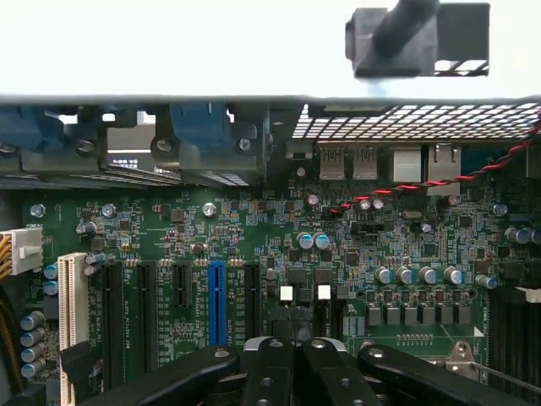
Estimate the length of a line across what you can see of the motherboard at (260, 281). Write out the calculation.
True size ≈ 28.2 cm
Opposite edges: (28, 292), (511, 270)
Size in pixels = sqrt((511 - 28)^2 + (292 - 270)^2) = 484 px
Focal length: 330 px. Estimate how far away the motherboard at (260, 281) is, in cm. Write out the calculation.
Depth = focal length * true size / size in pixels = 330 * 28.2 / 484 = 19.2 cm
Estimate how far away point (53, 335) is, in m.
0.195
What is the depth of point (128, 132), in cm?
19.3
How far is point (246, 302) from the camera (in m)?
0.189
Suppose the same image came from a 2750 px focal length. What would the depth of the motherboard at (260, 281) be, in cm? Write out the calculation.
Depth = focal length * true size / size in pixels = 2750 * 28.2 / 484 = 160.2 cm
